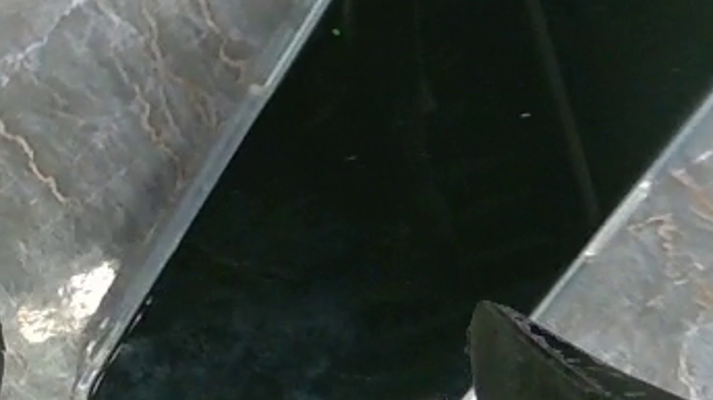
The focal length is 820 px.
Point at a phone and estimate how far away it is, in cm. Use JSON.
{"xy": [461, 102], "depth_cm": 14.6}
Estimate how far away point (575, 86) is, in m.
0.145
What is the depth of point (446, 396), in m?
0.171
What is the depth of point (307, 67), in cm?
14.4
